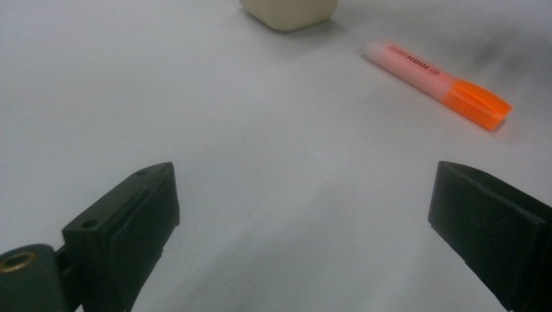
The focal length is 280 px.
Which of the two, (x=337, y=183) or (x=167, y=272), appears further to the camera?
(x=337, y=183)

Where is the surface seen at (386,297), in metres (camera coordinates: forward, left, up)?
(0.125, -0.049, -0.063)

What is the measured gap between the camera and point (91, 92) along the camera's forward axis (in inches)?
7.80

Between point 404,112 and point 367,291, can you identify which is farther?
point 404,112

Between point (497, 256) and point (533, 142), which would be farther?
point (533, 142)

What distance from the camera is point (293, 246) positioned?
0.14 metres

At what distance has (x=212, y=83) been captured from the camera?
0.21 m

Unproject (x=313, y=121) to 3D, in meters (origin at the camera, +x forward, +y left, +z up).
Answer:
(0.195, -0.025, 0.024)

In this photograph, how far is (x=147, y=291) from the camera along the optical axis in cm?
12.0

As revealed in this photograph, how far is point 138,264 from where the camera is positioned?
0.227 ft

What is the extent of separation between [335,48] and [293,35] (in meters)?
0.04

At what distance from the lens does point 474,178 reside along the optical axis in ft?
0.25

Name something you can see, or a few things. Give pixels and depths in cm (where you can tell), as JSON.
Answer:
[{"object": "cup", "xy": [290, 12]}, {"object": "highlighter", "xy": [436, 83], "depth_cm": 21.3}]

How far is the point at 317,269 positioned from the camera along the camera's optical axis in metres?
0.13

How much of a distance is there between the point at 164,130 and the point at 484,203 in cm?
16.7

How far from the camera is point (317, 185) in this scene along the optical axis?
0.16 m

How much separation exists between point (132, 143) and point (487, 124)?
0.780ft
